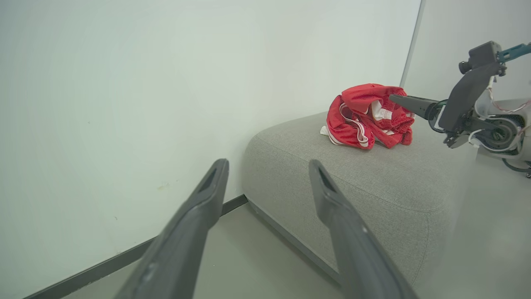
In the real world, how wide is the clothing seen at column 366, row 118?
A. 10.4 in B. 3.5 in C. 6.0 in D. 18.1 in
C.
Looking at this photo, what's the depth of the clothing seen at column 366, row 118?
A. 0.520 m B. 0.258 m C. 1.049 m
A.
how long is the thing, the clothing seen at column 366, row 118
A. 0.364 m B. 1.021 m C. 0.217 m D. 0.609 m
C.
